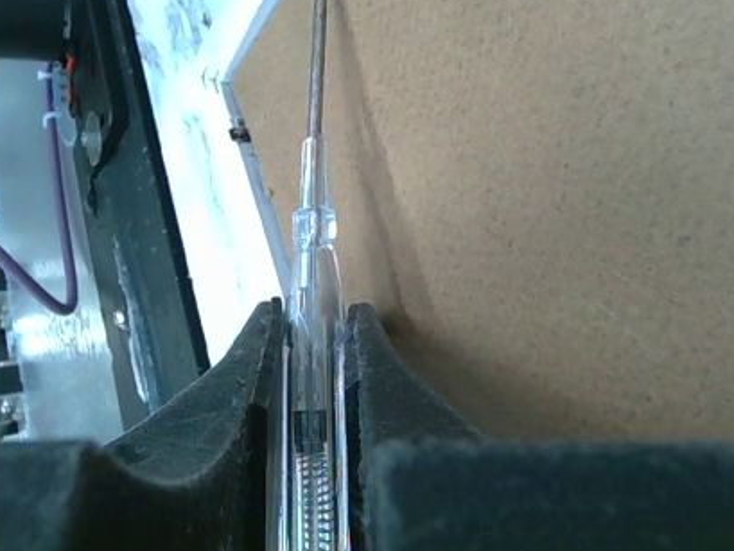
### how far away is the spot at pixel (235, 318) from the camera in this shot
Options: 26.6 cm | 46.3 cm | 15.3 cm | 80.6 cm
26.6 cm

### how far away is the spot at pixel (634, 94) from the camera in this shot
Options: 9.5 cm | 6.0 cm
9.5 cm

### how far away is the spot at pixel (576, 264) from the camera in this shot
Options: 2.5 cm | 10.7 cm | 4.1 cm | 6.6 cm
10.7 cm

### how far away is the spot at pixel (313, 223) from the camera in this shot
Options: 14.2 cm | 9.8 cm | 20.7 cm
14.2 cm

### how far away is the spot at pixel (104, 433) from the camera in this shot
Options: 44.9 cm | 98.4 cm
44.9 cm

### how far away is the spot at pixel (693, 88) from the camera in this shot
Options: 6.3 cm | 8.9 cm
8.9 cm

